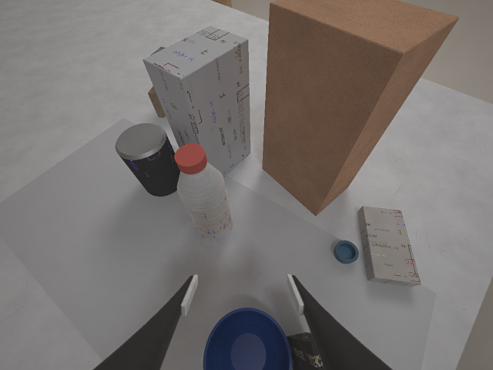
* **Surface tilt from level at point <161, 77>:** 90 deg
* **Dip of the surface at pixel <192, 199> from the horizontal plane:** 66 deg
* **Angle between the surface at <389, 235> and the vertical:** 90 deg
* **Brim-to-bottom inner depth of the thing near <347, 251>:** 1.1 centimeters
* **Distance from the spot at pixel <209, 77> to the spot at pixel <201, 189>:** 13.2 centimeters
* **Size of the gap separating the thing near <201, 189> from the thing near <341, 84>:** 10.7 centimeters
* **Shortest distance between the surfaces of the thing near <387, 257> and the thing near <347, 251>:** 1.3 centimeters
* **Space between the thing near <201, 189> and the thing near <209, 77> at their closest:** 4.4 centimeters
